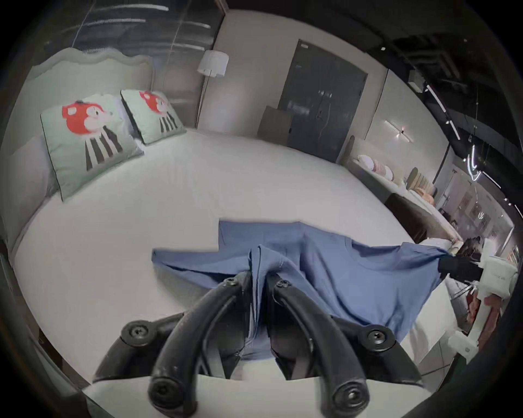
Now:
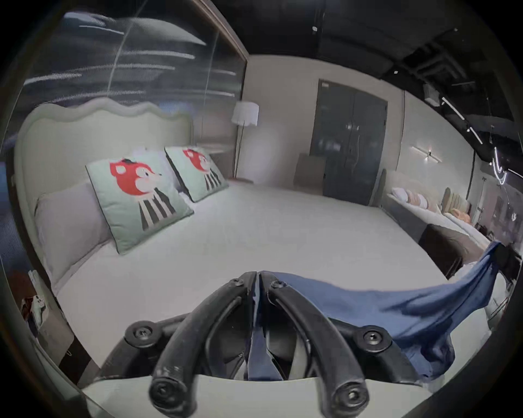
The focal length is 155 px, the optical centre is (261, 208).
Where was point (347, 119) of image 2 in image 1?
[321, 83]
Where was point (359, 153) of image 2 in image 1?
[329, 116]
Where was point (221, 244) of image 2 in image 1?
[167, 179]
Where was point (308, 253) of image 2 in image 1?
[266, 190]
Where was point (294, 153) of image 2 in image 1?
[261, 108]
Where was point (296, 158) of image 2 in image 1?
[262, 113]
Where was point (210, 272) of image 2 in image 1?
[150, 206]
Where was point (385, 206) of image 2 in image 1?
[351, 168]
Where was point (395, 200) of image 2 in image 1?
[361, 166]
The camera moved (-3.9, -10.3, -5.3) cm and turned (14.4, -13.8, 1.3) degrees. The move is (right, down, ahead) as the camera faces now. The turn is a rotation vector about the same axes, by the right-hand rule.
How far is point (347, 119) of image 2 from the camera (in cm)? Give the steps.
Same point in image 1: (321, 83)
Lens distortion: too large to triangulate
Depth by eye ≈ 224.9 cm
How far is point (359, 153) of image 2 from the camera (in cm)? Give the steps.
Same point in image 1: (329, 116)
Lens distortion: too large to triangulate
Depth by eye ≈ 243.4 cm
